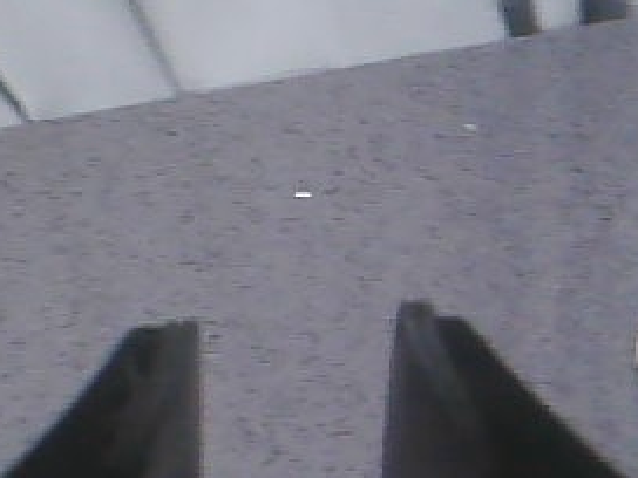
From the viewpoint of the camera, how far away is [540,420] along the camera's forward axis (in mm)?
97

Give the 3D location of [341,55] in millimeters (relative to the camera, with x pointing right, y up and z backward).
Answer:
(13, 103, -640)

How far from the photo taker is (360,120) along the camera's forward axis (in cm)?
62.0

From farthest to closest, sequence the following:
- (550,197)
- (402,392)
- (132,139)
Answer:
(132,139), (550,197), (402,392)

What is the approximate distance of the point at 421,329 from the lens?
0.116m

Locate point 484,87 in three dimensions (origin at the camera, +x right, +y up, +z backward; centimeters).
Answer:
(9.0, 8.2, -62.0)

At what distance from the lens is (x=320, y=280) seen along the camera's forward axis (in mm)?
568

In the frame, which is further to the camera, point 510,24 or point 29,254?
point 510,24

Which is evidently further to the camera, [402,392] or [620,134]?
[620,134]

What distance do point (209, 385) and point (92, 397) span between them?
450 millimetres

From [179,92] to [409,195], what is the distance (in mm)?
154

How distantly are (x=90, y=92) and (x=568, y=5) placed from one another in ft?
0.891

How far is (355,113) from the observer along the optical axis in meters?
0.623

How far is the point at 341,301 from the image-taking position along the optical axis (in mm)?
560

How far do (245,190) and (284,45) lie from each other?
0.292ft

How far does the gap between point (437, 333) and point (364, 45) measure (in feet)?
1.749

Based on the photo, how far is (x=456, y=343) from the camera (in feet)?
0.369

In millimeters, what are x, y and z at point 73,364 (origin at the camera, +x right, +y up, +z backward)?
(-119, -60, -563)

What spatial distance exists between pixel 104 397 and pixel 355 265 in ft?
1.547

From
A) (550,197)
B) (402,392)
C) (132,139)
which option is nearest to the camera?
(402,392)

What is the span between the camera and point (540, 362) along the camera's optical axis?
0.527m

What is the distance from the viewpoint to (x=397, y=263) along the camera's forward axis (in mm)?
567
